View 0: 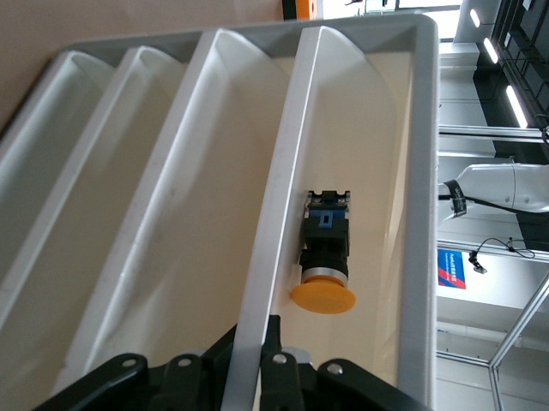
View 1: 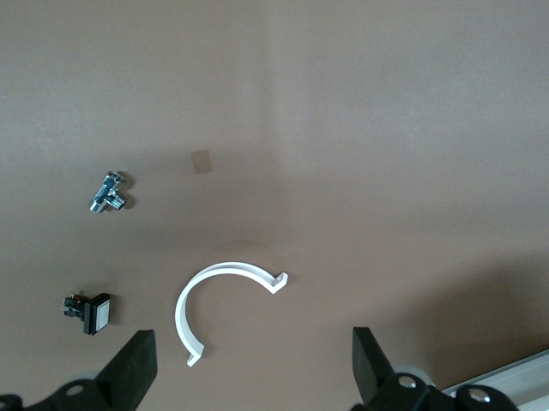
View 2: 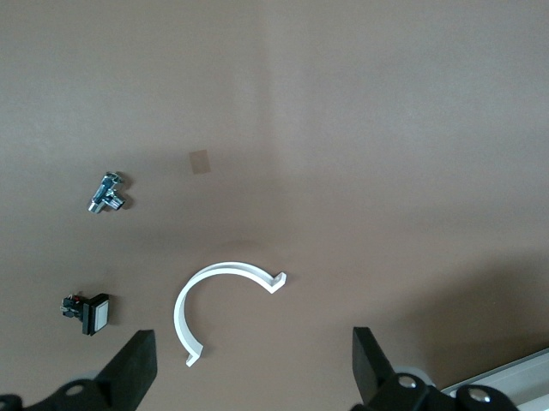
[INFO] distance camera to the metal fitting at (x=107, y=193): 430 mm
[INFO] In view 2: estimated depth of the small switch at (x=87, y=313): 454 mm
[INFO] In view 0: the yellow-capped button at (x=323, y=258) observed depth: 204 mm
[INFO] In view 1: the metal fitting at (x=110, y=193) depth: 429 mm
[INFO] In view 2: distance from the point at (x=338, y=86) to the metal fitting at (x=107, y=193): 324 mm
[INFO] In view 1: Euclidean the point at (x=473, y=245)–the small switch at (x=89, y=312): 535 mm
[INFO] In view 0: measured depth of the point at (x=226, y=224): 226 mm
